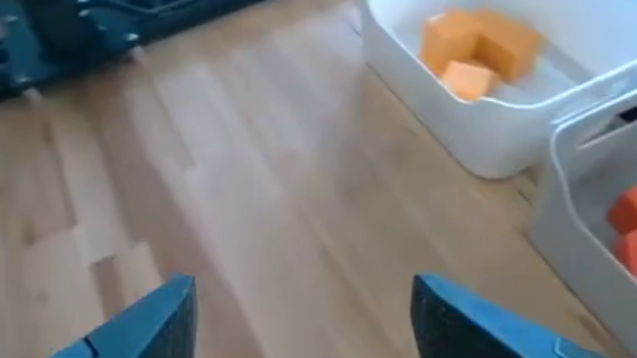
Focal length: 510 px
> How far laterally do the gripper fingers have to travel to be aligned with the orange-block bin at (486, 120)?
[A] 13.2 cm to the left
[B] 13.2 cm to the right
[B]
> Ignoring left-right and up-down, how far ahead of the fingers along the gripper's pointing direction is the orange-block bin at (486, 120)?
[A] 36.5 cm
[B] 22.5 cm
[B]
